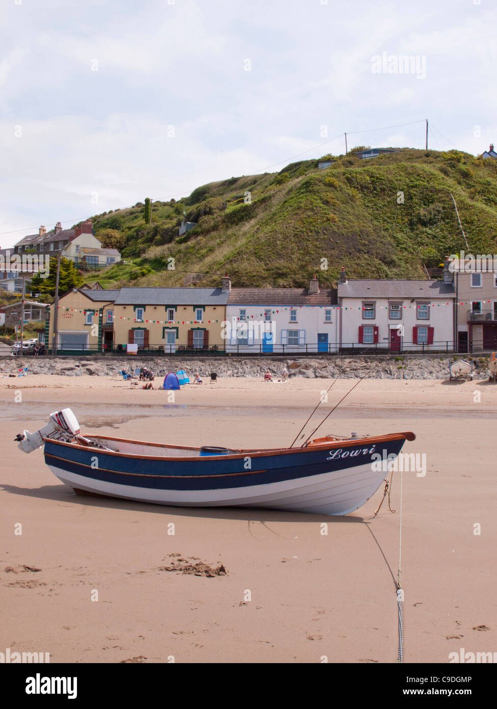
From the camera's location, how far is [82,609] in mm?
5453

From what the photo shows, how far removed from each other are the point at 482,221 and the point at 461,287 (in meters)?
35.8

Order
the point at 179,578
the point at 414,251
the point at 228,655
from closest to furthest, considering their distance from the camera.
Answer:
1. the point at 228,655
2. the point at 179,578
3. the point at 414,251

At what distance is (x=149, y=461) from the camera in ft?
30.5

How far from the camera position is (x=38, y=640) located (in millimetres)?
4836

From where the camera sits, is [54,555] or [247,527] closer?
[54,555]

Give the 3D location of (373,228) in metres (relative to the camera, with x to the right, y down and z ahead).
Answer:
(17.42, -17.53, 74.25)

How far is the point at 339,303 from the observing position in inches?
1697

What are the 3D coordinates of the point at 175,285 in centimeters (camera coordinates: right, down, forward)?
(-947, -891, 6919)

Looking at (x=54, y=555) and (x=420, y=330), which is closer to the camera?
(x=54, y=555)

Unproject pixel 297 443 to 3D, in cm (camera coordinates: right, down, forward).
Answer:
(138, 251, 1500)

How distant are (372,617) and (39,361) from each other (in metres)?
39.3

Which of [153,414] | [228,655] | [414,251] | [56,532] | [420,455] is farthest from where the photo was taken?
[414,251]

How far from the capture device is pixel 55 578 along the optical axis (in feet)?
20.5

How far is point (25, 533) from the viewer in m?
7.91

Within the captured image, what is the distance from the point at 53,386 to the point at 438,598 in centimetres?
3058

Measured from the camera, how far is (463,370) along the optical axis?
3378 cm

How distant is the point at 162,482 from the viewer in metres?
9.31

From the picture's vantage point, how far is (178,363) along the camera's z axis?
40.2 m

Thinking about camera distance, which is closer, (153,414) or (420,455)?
(420,455)

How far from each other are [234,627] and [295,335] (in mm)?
38612

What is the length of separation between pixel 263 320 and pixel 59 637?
3904cm

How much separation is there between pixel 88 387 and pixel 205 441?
18.5 meters
